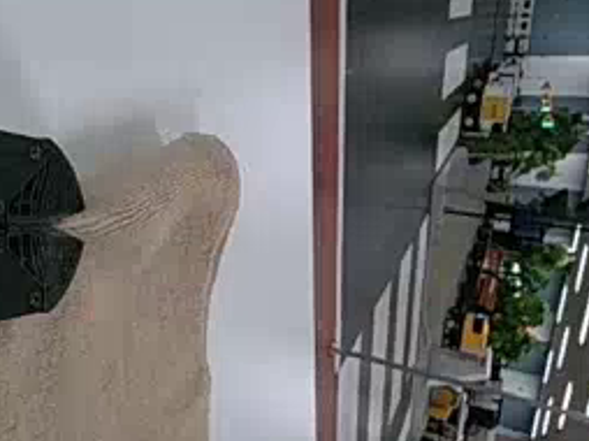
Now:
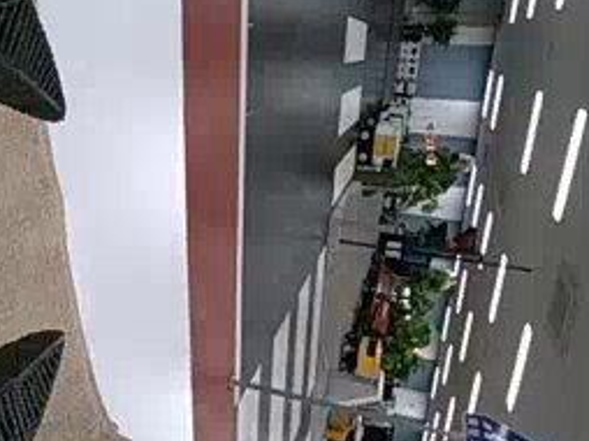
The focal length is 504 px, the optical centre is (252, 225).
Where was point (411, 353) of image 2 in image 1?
[523, 332]
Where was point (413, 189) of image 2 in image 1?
[526, 154]
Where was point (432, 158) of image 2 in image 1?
[549, 120]
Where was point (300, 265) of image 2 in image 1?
[402, 233]
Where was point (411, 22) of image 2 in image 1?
out of view
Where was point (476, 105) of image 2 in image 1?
out of view
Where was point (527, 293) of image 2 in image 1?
out of view
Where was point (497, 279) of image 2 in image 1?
out of view
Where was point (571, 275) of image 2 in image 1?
out of view
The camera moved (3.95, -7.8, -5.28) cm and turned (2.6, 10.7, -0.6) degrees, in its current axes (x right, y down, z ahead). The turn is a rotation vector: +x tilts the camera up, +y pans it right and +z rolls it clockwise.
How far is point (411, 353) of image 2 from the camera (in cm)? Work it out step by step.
Same point in image 1: (523, 332)
Lens distortion: small
With the camera's turn undone = (523, 332) rotated by (-2.6, -10.7, 0.6) degrees = (412, 349)
Shift in y = 349 - 353 = -4 px, too small to triangulate
Estimated depth ≈ 1061.2 cm
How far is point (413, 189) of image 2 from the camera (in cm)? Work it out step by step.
Same point in image 1: (526, 154)
Lens distortion: small
With the camera's turn undone = (526, 154) rotated by (-2.6, -10.7, 0.6) degrees = (414, 184)
Shift in y = 184 - 189 = -5 px, too small to triangulate
Estimated depth ≈ 886.2 cm
